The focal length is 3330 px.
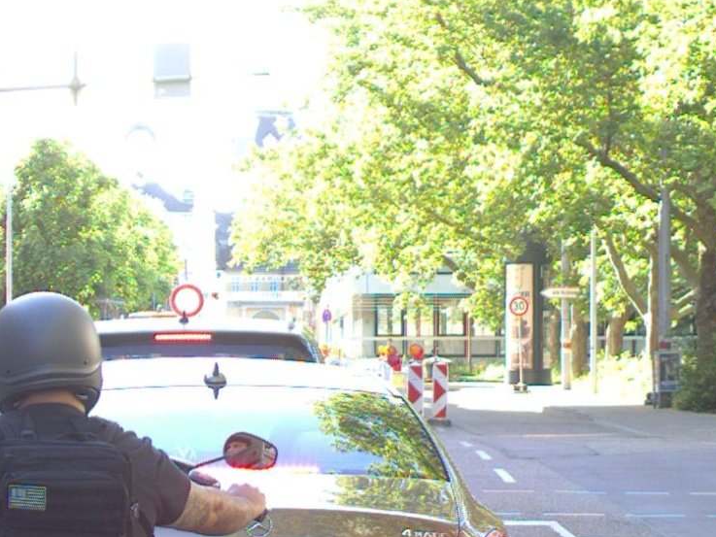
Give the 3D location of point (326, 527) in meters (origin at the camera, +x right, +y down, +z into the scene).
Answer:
(-0.09, 0.75, 9.69)

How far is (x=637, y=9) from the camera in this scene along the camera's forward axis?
61.1 metres

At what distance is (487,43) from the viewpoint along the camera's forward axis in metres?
75.7

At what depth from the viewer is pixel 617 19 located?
61.2 meters

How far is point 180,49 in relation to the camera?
52009 millimetres

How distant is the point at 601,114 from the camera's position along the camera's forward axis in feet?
240

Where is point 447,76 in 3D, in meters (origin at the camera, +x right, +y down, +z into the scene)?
(2.06, -4.40, 76.99)

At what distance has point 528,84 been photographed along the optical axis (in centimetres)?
7218

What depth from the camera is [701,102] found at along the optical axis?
59.4 metres

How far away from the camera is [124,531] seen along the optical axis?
23.1 feet

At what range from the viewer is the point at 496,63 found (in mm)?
76633

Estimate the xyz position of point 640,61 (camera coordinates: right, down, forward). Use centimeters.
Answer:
(591, -428, 6988)
